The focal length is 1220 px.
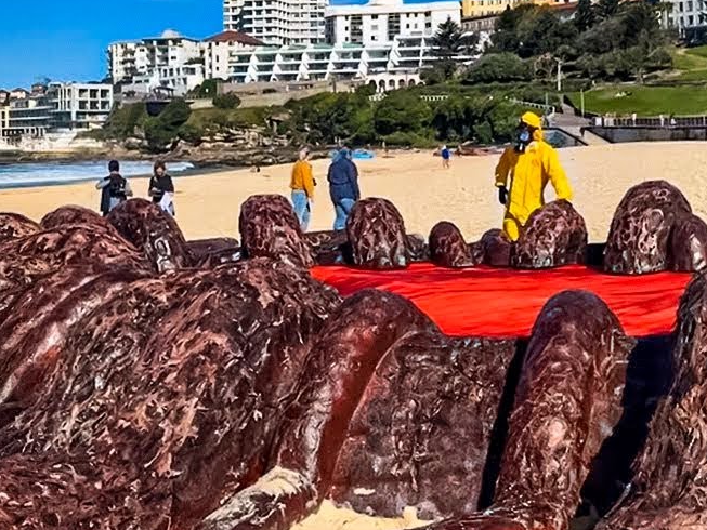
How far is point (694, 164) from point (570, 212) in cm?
2529

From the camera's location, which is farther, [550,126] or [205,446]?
[550,126]

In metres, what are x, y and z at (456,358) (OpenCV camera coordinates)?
(0.48, 0.44, 5.80)

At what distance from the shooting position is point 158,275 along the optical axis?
20.8 feet

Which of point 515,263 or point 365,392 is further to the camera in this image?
point 515,263

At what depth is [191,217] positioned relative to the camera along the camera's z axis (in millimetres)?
29708

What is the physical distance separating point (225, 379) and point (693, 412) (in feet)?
6.37

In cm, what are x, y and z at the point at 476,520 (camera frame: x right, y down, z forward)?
(48, 100, 479)

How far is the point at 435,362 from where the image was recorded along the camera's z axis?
18.9 feet

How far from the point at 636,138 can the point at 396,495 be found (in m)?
55.5

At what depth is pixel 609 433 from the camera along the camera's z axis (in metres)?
5.34

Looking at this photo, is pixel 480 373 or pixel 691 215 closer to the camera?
pixel 480 373

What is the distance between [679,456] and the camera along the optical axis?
15.7 feet

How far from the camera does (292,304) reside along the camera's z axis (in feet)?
18.8

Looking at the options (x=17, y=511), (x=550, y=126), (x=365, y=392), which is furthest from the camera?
(x=550, y=126)

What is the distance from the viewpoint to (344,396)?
5522 millimetres

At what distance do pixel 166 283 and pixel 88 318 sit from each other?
57 cm

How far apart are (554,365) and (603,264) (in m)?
4.51

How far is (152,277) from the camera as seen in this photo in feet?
20.6

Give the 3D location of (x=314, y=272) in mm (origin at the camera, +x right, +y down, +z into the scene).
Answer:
(-312, 56, 9736)

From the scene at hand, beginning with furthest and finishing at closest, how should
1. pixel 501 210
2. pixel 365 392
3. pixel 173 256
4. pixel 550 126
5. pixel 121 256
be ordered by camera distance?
pixel 550 126, pixel 501 210, pixel 173 256, pixel 121 256, pixel 365 392

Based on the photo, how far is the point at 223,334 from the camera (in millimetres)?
5437

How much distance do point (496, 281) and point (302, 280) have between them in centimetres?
295
